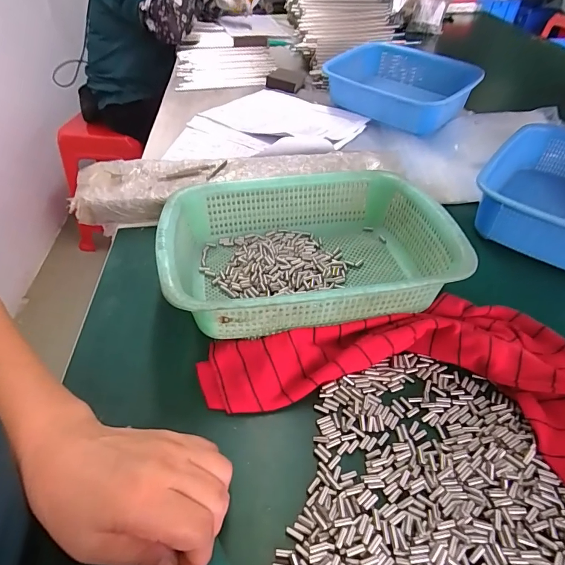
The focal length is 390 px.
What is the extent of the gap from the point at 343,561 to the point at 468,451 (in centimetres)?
13.3

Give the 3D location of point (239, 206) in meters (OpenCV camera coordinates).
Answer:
(-0.054, -0.096, 0.491)

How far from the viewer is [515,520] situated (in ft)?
0.908

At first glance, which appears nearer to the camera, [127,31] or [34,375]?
[34,375]

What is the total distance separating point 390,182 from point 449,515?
36.3cm

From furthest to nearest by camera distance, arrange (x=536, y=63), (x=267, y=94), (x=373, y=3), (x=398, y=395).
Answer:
(x=536, y=63) > (x=373, y=3) > (x=267, y=94) > (x=398, y=395)

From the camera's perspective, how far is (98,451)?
24.9cm

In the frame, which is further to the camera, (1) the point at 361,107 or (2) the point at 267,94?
(2) the point at 267,94

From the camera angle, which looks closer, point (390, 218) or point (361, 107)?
point (390, 218)

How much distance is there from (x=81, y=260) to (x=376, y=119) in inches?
52.51

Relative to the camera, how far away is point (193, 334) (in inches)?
15.43

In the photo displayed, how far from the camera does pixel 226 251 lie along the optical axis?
0.485m

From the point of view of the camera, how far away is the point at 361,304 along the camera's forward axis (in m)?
0.362

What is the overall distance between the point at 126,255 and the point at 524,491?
0.469 metres

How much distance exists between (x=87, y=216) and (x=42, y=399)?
31.5 centimetres

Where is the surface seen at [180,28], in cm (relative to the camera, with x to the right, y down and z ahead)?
(-28.6, -70.9, 109.1)

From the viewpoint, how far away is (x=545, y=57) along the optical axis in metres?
1.220

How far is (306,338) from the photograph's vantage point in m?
0.366

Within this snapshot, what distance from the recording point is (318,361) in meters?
0.359

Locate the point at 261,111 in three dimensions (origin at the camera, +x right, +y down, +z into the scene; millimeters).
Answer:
(-45, -358, 820)

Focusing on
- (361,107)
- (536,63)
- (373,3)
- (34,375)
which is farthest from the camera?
(536,63)

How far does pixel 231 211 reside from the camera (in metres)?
0.493

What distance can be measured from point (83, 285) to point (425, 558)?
65.50 inches
